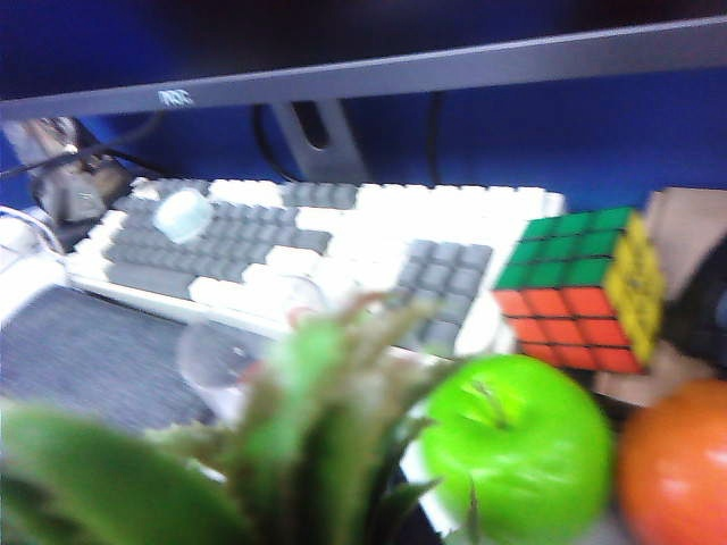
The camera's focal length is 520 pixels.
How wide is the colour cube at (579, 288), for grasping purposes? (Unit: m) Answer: 0.083 m
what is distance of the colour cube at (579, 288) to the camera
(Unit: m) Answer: 0.232 m
